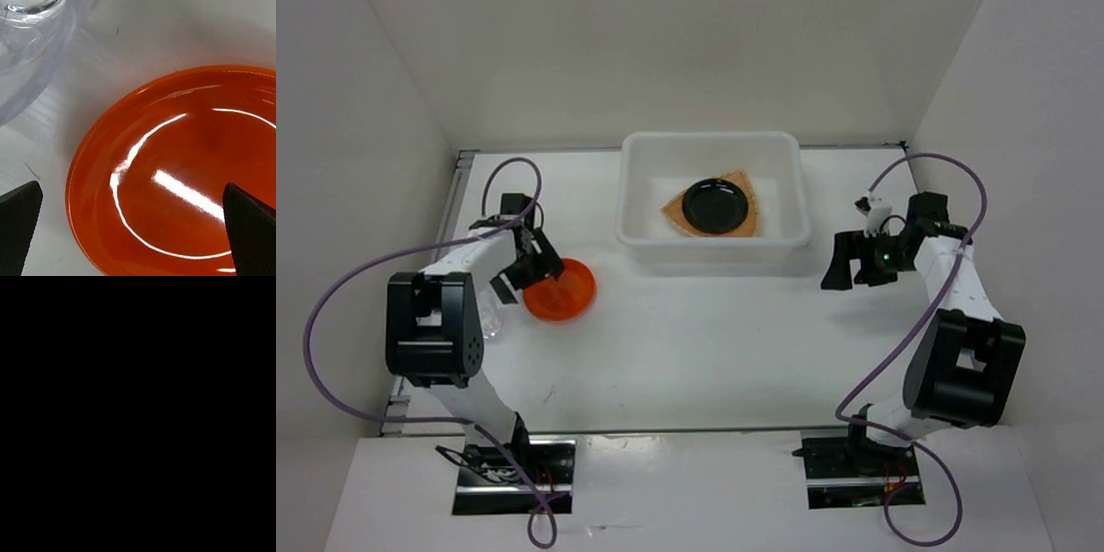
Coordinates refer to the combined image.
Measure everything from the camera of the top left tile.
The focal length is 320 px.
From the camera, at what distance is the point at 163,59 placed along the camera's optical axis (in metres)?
0.146

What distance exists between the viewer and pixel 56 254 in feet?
0.662

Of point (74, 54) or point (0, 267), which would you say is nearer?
point (0, 267)

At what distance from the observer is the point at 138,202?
0.588 ft

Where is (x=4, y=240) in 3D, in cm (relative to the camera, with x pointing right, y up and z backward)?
(-4.7, -3.6, -10.9)

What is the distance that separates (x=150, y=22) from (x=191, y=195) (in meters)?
0.094

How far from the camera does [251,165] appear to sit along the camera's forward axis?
0.166 meters

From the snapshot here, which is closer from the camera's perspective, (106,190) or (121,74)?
(121,74)

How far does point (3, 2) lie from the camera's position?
0.449 ft

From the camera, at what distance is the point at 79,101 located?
0.156 metres

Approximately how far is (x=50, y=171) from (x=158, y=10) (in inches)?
3.93

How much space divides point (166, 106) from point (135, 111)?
15 mm

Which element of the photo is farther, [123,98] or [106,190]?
[106,190]

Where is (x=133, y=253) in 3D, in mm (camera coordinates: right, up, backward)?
(-2, -72, -193)

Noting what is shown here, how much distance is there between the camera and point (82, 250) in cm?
17.4

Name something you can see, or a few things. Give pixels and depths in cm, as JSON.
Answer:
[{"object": "orange plate", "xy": [214, 194], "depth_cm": 17.5}]

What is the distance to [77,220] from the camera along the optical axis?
0.169 meters

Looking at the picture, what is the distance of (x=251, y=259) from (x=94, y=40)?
110 millimetres
